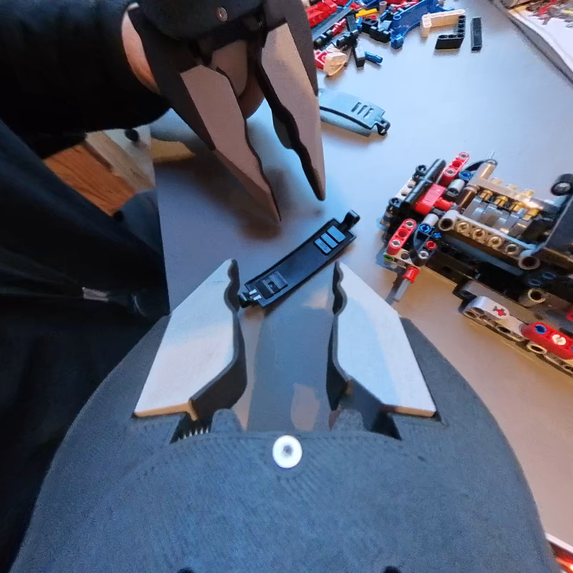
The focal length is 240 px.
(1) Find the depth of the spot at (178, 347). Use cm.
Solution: I'd estimate 7.8 cm.
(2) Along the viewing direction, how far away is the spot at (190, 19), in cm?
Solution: Estimated at 12.8 cm.
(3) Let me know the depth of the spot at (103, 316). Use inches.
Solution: Roughly 6.3 in from the viewpoint.
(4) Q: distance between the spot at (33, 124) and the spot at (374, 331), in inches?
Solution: Roughly 14.2 in in a straight line.
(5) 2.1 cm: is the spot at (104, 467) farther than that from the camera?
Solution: Yes.
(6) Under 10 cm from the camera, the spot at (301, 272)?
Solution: No.
